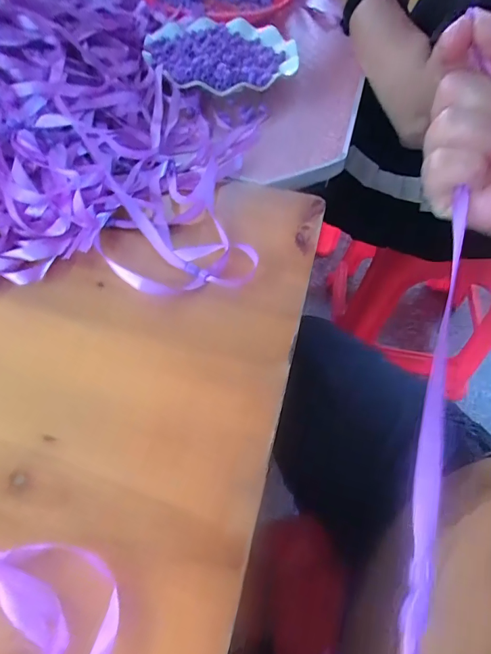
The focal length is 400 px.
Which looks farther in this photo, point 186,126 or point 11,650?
point 186,126

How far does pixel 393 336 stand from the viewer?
1203 mm

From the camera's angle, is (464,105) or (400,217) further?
(400,217)

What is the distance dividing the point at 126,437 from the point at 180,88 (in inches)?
15.16

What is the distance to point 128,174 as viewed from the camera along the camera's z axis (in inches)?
14.50

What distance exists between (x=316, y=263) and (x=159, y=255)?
1.084 metres

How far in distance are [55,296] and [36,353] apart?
48 millimetres

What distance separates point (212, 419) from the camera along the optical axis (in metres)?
0.246

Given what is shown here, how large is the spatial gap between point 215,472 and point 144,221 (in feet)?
0.682

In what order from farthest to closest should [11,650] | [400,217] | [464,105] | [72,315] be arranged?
1. [400,217]
2. [72,315]
3. [464,105]
4. [11,650]

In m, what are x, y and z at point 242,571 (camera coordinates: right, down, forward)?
(-0.002, 0.125, 0.203)

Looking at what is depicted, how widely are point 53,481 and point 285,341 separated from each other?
164mm

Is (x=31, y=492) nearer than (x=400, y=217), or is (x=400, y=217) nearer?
(x=31, y=492)

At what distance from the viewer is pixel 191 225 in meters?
0.340

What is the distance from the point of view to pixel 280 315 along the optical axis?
0.946 ft

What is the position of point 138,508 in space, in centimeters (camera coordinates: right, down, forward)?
(-5.7, 9.8, 21.5)

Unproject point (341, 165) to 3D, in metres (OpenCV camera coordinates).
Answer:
(0.098, -0.165, 0.406)

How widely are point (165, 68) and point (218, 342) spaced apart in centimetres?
35.4

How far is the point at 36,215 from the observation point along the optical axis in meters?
0.309

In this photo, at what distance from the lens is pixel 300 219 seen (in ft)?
1.149

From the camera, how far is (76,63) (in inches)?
16.46

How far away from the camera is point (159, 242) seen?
12.46 inches

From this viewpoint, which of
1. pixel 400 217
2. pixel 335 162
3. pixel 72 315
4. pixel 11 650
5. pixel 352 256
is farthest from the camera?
pixel 352 256
